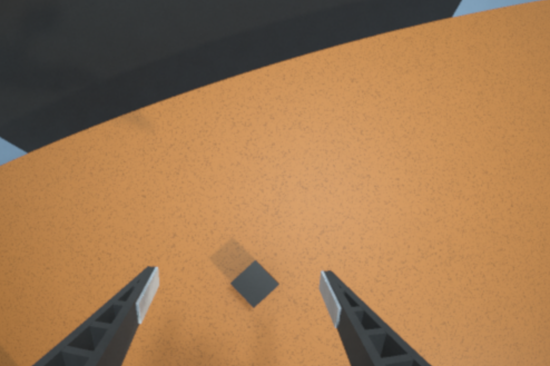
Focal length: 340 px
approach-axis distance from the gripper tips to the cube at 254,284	154 mm
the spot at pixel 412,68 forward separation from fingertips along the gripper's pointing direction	286 mm
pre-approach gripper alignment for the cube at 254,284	Right: 13 mm, then down: 87 mm
